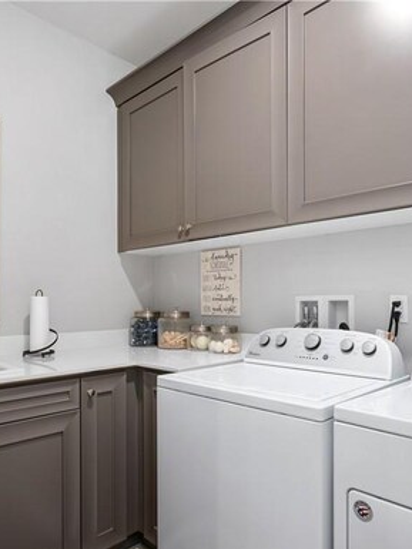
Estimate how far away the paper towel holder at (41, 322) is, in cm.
204.9
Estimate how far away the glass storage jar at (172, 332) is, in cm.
235.7
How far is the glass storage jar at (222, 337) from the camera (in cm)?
214.2
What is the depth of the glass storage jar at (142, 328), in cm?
246.1
